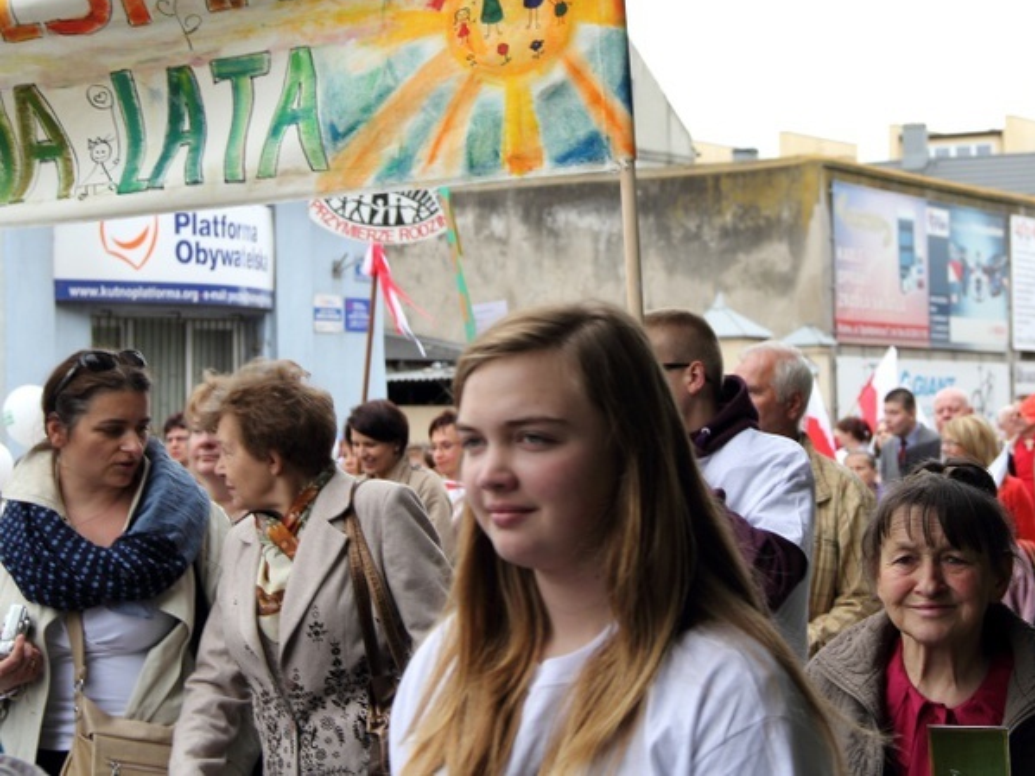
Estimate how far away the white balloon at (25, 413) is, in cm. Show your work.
Edge pixels: (26, 384), (26, 450)
True size: about 26.9 cm
Apparent size = 450 - 384 = 66 px
Focal length: about 1860 px
Depth = focal length * true size / apparent size = 1860 * 26.9 / 66 = 758.1 cm
